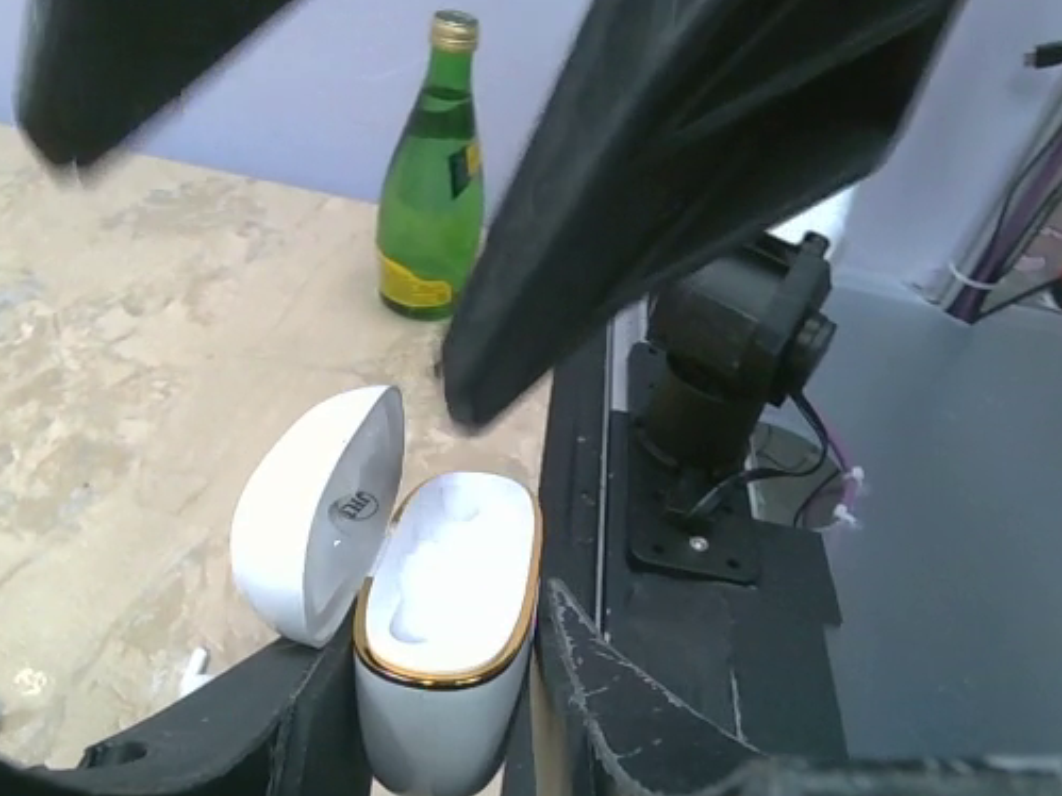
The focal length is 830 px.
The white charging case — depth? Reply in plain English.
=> Along the camera's viewing axis, the white charging case is 0.114 meters out.
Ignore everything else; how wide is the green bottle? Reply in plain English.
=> The true width of the green bottle is 0.056 meters.
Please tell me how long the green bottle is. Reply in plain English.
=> Measured end to end, the green bottle is approximately 0.155 meters.
